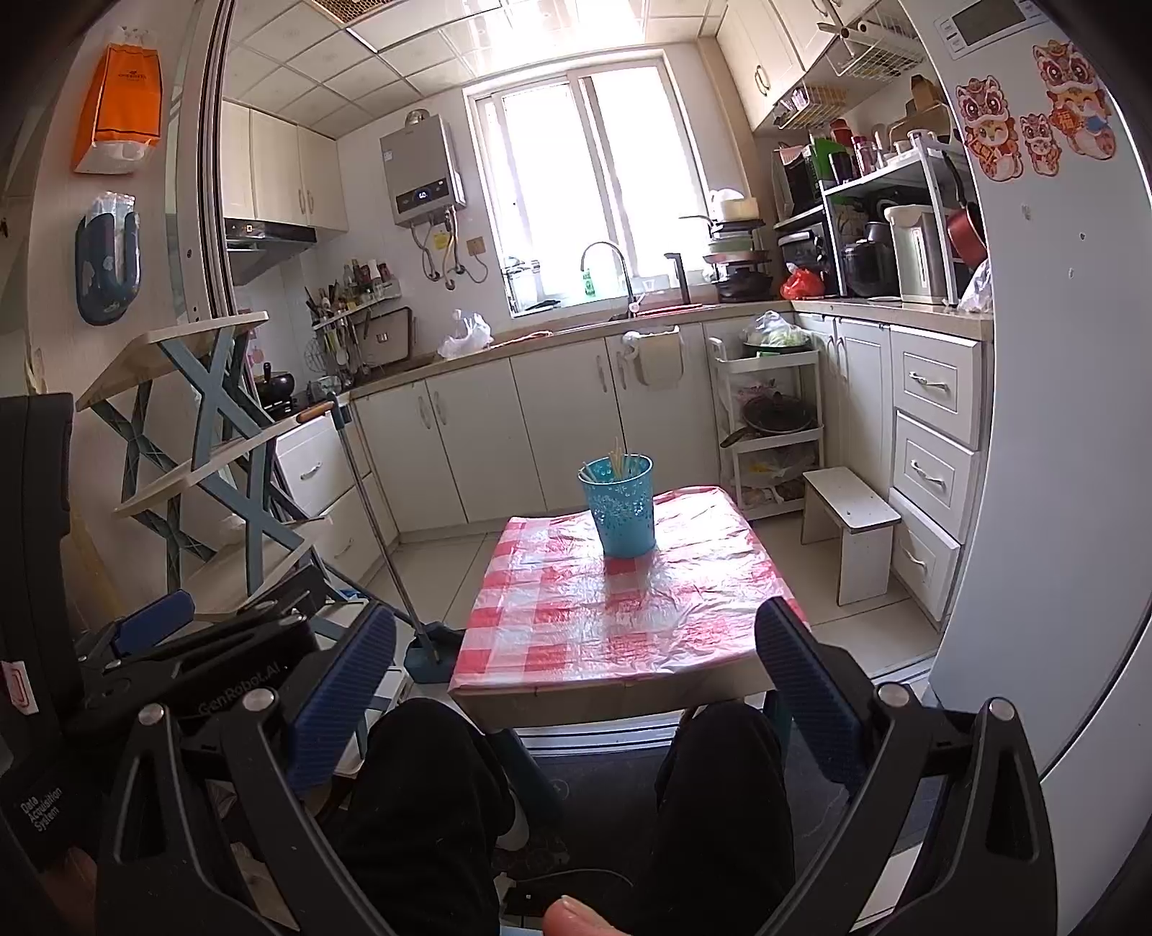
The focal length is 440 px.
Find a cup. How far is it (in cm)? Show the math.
Pixel: (621, 505)
Edges: (589, 507), (653, 505)
Apparent span = √((653 − 589)² + (507 − 505)²) = 64 px
Physical span ≈ 11.1 cm
Depth = focal length × physical span / apparent span = 440 × 11.1 / 64 = 76.3 cm
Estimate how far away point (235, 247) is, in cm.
111.3
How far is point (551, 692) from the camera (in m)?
0.521
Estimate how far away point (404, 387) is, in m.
1.685
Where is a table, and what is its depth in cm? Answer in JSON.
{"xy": [577, 634], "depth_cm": 61.6}
